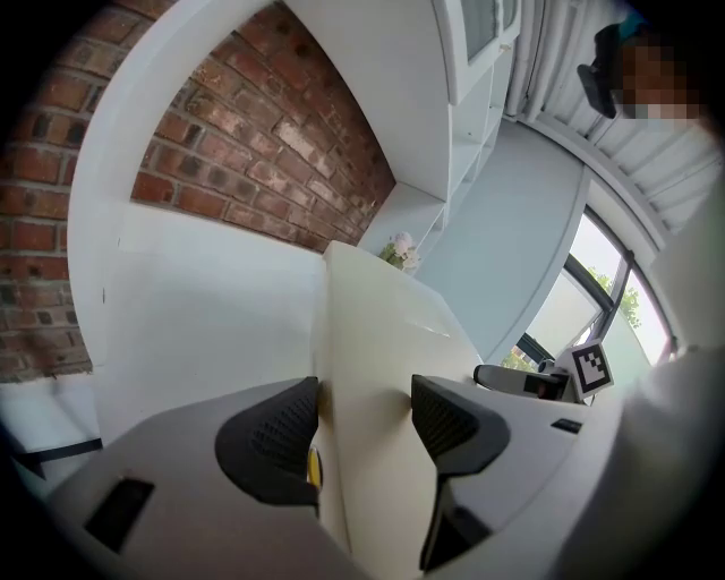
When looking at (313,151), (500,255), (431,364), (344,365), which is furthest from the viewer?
(500,255)

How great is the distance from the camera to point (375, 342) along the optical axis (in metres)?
0.13

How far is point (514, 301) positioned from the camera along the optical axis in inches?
36.98

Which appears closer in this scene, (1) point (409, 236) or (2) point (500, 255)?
(1) point (409, 236)

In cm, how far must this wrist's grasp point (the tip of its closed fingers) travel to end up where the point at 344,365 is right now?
2.2

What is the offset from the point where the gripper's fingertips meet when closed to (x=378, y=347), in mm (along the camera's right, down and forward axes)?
(2, -10, 17)

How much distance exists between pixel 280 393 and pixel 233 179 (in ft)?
1.48

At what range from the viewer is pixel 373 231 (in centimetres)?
69.4

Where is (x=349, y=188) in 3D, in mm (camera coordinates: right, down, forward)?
(-63, -394, 597)

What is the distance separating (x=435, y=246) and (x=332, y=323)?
1.19m

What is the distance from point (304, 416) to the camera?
0.278ft

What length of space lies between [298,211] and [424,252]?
65.4 centimetres

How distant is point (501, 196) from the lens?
0.95 m

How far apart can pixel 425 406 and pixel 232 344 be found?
0.25 m

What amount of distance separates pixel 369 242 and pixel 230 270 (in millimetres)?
521

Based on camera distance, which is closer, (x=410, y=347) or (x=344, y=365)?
(x=344, y=365)

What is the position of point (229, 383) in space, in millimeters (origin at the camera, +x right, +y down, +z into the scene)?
(-161, 109, 156)

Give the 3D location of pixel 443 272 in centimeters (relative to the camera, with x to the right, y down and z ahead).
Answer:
(53.5, -12.9, 111.6)

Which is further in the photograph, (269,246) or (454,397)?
(269,246)

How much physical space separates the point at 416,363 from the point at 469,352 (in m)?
0.11

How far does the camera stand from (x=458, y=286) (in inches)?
42.60

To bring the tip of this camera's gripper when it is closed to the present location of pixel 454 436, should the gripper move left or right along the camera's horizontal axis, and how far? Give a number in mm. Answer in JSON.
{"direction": "right", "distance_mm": 36}

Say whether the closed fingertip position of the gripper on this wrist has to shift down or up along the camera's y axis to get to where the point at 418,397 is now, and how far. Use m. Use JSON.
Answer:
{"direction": "down", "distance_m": 0.018}

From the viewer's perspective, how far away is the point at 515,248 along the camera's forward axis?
3.060ft

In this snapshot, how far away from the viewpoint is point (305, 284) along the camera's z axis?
497 millimetres

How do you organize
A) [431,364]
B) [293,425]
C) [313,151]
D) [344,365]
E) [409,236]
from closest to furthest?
[293,425] → [344,365] → [431,364] → [313,151] → [409,236]

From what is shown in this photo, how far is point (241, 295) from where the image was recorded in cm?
28.7
